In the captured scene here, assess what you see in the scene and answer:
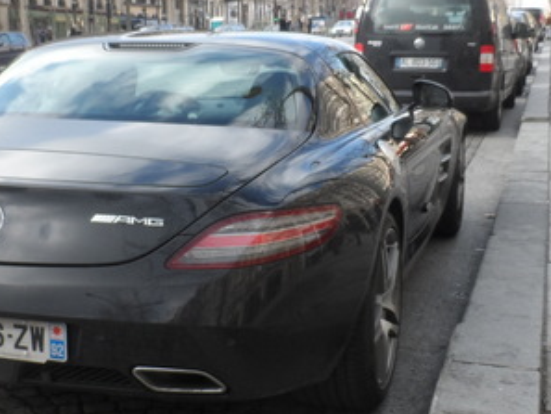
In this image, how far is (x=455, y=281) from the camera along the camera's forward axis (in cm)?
477

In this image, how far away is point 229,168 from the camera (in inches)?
103

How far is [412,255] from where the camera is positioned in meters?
4.03

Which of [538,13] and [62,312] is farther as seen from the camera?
[538,13]

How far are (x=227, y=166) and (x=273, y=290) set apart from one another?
16.4 inches

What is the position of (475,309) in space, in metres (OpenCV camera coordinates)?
(0.87, 0.44, 3.96)

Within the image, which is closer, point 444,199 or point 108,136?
point 108,136

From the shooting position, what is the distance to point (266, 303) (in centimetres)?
243

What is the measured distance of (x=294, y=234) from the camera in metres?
2.50

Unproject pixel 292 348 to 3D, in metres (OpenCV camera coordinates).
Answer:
(0.04, 0.40, 2.53)

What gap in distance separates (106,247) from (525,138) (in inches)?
321

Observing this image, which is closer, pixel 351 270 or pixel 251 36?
pixel 351 270

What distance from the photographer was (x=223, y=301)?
2364 millimetres

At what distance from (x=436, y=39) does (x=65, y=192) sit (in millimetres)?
8609

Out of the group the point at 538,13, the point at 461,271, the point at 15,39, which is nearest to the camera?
the point at 461,271

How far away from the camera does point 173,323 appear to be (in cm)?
236

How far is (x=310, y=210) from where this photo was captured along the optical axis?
2.60m

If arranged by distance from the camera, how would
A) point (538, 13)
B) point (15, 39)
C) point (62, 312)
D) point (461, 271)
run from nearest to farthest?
point (62, 312), point (461, 271), point (15, 39), point (538, 13)

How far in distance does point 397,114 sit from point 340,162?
4.49 ft

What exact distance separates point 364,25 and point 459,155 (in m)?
5.46

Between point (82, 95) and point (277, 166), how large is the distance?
1059 millimetres

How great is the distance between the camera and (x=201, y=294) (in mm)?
2352

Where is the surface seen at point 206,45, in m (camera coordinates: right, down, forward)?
(-0.29, -0.68, 3.67)
